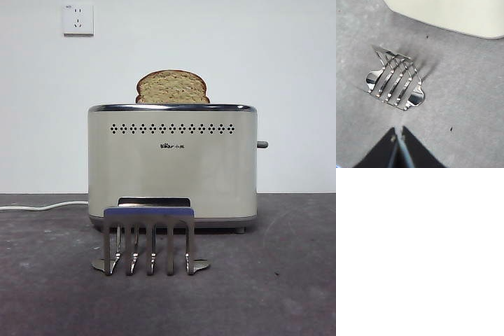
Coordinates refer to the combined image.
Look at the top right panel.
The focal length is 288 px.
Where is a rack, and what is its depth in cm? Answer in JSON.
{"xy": [395, 82], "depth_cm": 47.7}
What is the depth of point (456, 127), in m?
0.408
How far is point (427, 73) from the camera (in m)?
0.462
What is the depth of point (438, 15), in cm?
43.1
